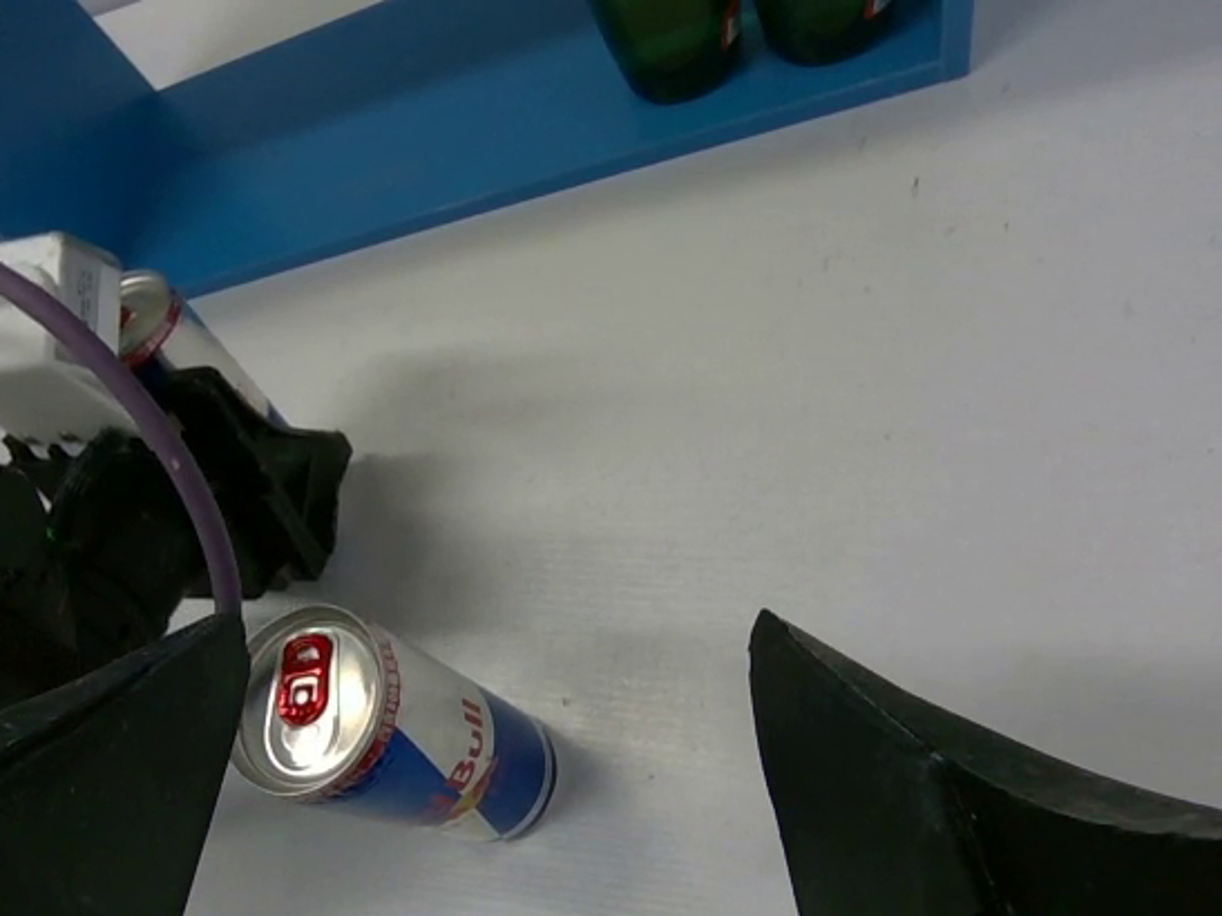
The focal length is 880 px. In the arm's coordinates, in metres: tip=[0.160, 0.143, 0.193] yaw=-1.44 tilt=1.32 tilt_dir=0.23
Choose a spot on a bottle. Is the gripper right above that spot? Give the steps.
Bottle: pixel (673, 45)
Spot straight below the gripper: (715, 790)
Offset right in the picture ≈ 0.015 m (measured in the arm's xy plane; from this camera angle, the point appears left of the landing spot)
Offset up in the picture ≈ 0.329 m
Picture right, in the arm's axes = (cos(yaw), sin(yaw)) = (cos(-1.44), sin(-1.44)) = (0.130, -0.991)
Picture up, in the arm's axes = (-sin(yaw), cos(yaw)) = (0.991, 0.130)
Move = offset right · picture right + offset up · picture up = 0.015 · (0.130, -0.991) + 0.329 · (0.991, 0.130) = (0.328, 0.028) m
Target = tip + move = (0.160, 0.143) + (0.328, 0.028) = (0.488, 0.171) m
Length of the move = √(0.328² + 0.028²) = 0.329 m
Lined up (within 0.02 m)? 0.329 ≥ 0.02, so no
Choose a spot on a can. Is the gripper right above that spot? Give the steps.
Can: pixel (360, 724)
Spot straight below the gripper: (715, 790)
Offset right in the picture ≈ -0.064 m
Offset up in the picture ≈ 0.001 m
Picture right, in the arm's axes = (cos(yaw), sin(yaw)) = (cos(-1.44), sin(-1.44)) = (0.130, -0.991)
Picture up, in the arm's axes = (-sin(yaw), cos(yaw)) = (0.991, 0.130)
Move = offset right · picture right + offset up · picture up = -0.064 · (0.130, -0.991) + 0.001 · (0.991, 0.130) = (-0.007, 0.064) m
Target = tip + move = (0.160, 0.143) + (-0.007, 0.064) = (0.153, 0.207) m
Length of the move = √((-0.007)² + 0.064²) = 0.064 m
Lined up (within 0.02 m)? 0.064 ≥ 0.02, so no
